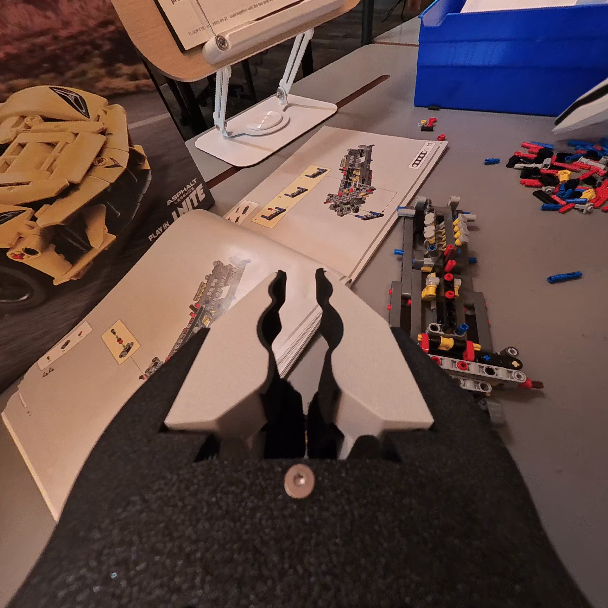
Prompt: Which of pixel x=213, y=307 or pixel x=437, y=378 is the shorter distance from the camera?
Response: pixel x=437, y=378

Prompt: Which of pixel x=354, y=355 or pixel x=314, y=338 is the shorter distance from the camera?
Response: pixel x=354, y=355

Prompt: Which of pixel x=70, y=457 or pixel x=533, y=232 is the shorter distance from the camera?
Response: pixel x=70, y=457

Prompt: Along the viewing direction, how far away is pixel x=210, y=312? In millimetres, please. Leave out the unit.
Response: 239

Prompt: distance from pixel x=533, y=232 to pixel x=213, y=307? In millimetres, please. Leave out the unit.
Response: 313

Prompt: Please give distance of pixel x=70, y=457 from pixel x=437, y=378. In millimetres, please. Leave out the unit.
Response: 262

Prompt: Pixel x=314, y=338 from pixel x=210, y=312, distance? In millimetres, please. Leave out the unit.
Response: 101

